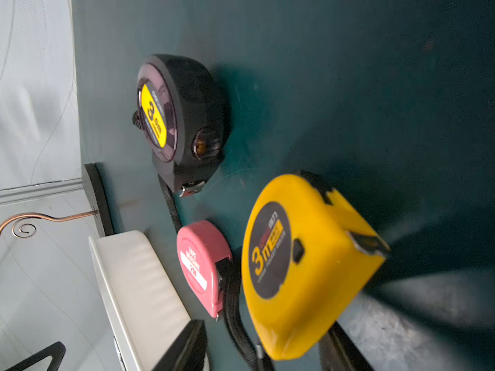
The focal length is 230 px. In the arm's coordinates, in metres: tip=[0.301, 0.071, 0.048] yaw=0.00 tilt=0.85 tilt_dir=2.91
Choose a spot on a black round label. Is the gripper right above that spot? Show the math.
Black round label: at (271, 231)
Spot straight below the gripper: (314, 292)
Error right in the picture ≈ 0.001 m
Error up in the picture ≈ 0.042 m
Picture right, in the arm's axes = (cos(yaw), sin(yaw)) = (cos(0.00), sin(0.00)) = (1.000, 0.000)
Picture up, in the arm's axes = (-sin(yaw), cos(yaw)) = (0.000, 1.000)
Move = error right · picture right + error up · picture up = 0.001 · (1.000, 0.000) + 0.042 · (0.000, 1.000) = (0.001, 0.042) m
New position = tip + move = (0.301, 0.071) + (0.001, 0.042) = (0.302, 0.113) m
Length of the move = √(0.001² + 0.042²) = 0.042 m
Lined up (within 0.02 m)? 0.042 ≥ 0.02, so no
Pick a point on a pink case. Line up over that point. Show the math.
Pink case: at (204, 247)
Spot straight below the gripper: (314, 292)
Error right in the picture ≈ -0.079 m
Error up in the picture ≈ 0.001 m
Picture right, in the arm's axes = (cos(yaw), sin(yaw)) = (cos(0.00), sin(0.00)) = (1.000, 0.000)
Picture up, in the arm's axes = (-sin(yaw), cos(yaw)) = (0.000, 1.000)
Move = error right · picture right + error up · picture up = -0.079 · (1.000, 0.000) + 0.001 · (0.000, 1.000) = (-0.079, 0.001) m
New position = tip + move = (0.301, 0.071) + (-0.079, 0.001) = (0.222, 0.072) m
Length of the move = √((-0.079)² + 0.001²) = 0.079 m
Lined up to begin with (within 0.02 m)? 0.079 ≥ 0.02, so no
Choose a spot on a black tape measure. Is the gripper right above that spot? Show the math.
Black tape measure: at (178, 116)
Spot straight below the gripper: (314, 292)
Error right in the picture ≈ -0.065 m
Error up in the picture ≈ 0.082 m
Picture right, in the arm's axes = (cos(yaw), sin(yaw)) = (cos(0.00), sin(0.00)) = (1.000, 0.000)
Picture up, in the arm's axes = (-sin(yaw), cos(yaw)) = (0.000, 1.000)
Move = error right · picture right + error up · picture up = -0.065 · (1.000, 0.000) + 0.082 · (0.000, 1.000) = (-0.065, 0.082) m
New position = tip + move = (0.301, 0.071) + (-0.065, 0.082) = (0.236, 0.153) m
Length of the move = √((-0.065)² + 0.082²) = 0.105 m
Lined up (within 0.02 m)? 0.105 ≥ 0.02, so no
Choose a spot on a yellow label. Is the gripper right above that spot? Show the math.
Yellow label: at (155, 120)
Spot straight below the gripper: (314, 292)
Error right in the picture ≈ -0.087 m
Error up in the picture ≈ 0.080 m
Picture right, in the arm's axes = (cos(yaw), sin(yaw)) = (cos(0.00), sin(0.00)) = (1.000, 0.000)
Picture up, in the arm's axes = (-sin(yaw), cos(yaw)) = (0.000, 1.000)
Move = error right · picture right + error up · picture up = -0.087 · (1.000, 0.000) + 0.080 · (0.000, 1.000) = (-0.087, 0.080) m
New position = tip + move = (0.301, 0.071) + (-0.087, 0.080) = (0.214, 0.151) m
Length of the move = √((-0.087)² + 0.080²) = 0.118 m
Lined up (within 0.02 m)? 0.118 ≥ 0.02, so no
